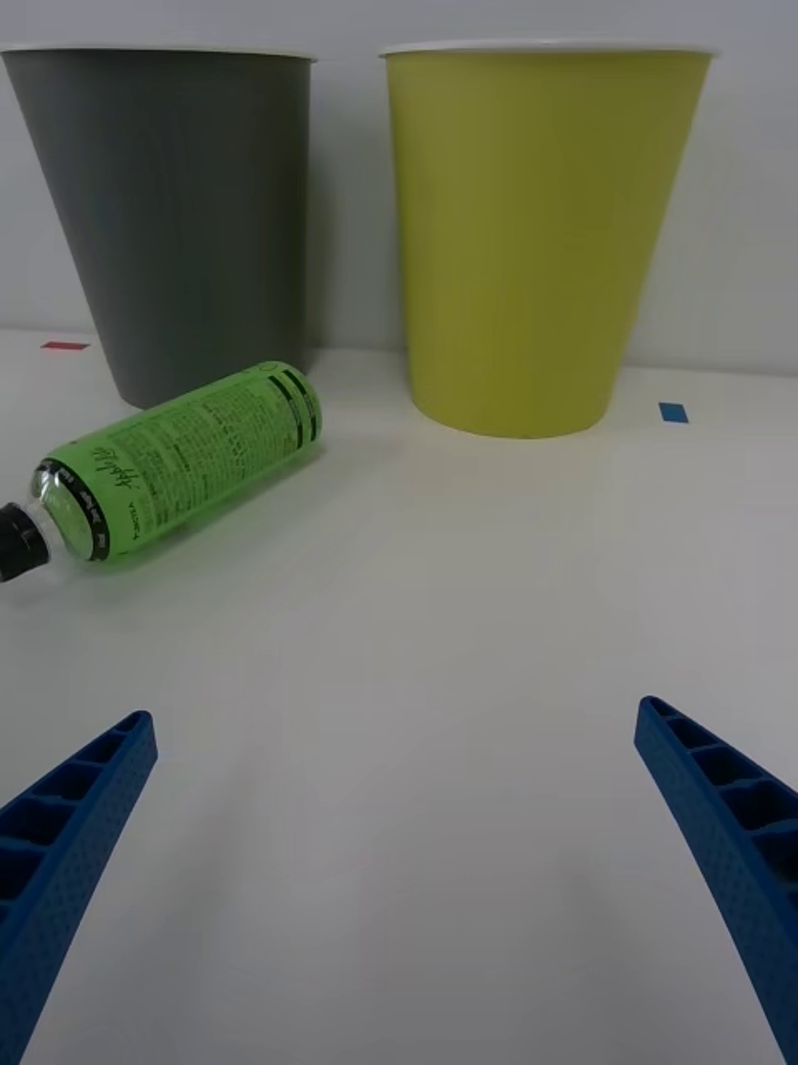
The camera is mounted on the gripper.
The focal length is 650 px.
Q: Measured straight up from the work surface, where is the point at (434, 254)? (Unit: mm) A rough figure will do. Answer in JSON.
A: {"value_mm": 120}
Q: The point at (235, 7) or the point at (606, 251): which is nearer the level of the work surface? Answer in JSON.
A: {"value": "point at (606, 251)"}
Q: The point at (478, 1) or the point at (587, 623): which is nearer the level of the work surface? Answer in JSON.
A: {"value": "point at (587, 623)"}
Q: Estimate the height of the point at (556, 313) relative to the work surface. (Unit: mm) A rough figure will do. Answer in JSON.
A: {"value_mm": 90}
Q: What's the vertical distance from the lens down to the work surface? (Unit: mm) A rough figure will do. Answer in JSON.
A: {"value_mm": 204}
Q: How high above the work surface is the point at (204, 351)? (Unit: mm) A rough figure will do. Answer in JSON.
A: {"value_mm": 50}
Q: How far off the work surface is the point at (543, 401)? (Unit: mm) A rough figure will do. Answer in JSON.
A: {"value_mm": 29}
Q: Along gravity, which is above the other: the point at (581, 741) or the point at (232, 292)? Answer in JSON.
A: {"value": "point at (232, 292)"}
